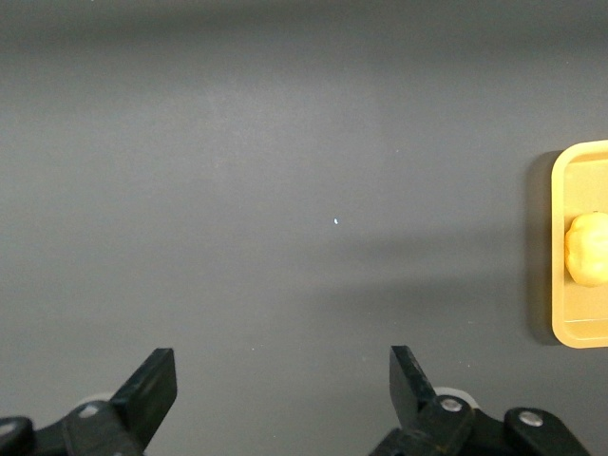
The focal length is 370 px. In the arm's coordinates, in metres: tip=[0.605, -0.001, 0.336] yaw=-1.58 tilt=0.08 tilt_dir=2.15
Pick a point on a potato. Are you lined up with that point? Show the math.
Potato: at (589, 249)
Going straight down, the gripper lands at: (315, 245)
Gap right in the image ≈ 0.330 m
Gap up in the image ≈ -0.002 m
Image right, in the arm's axes = (cos(yaw), sin(yaw)) = (cos(-1.58), sin(-1.58)) = (-0.009, -1.000)
Image up, in the arm's axes = (-sin(yaw), cos(yaw)) = (1.000, -0.009)
Move = gap right * image right + gap up * image up = 0.330 * (-0.009, -1.000) + (-0.002) * (1.000, -0.009) = (-0.005, -0.330) m
Target = tip + move = (0.605, -0.001) + (-0.005, -0.330) = (0.600, -0.331) m
Distance to move = sqrt((-0.005)^2 + (-0.330)^2) = 0.330 m
Lined up (within 0.02 m)? 0.330 >= 0.02, so no
